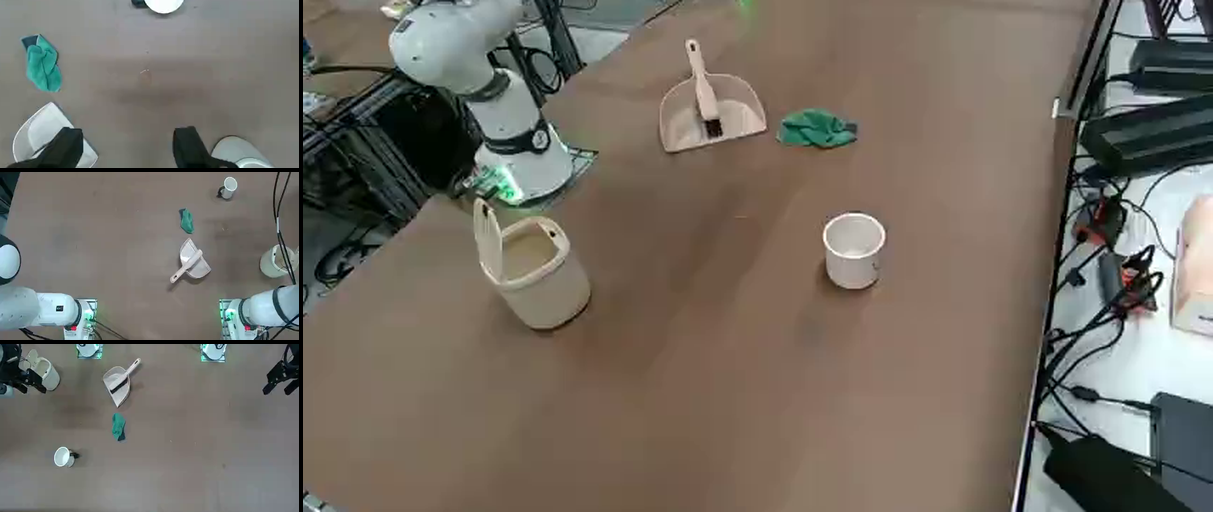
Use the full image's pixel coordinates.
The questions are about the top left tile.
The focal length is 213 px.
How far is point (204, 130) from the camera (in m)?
0.626
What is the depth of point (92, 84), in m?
0.605
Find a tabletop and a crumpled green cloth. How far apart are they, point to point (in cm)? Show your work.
Tabletop: pixel (228, 62), depth ≈ 58.4 cm
Crumpled green cloth: pixel (42, 65), depth ≈ 56.5 cm
Gap in the image plane ≈ 50.6 cm
Depth gap = 58.4 - 56.5 = 1.9 cm
Distance = √(gap in the image plane² + depth gap²) = √(50.6² + 1.9²) = 50.6 cm
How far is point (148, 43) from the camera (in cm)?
57.9
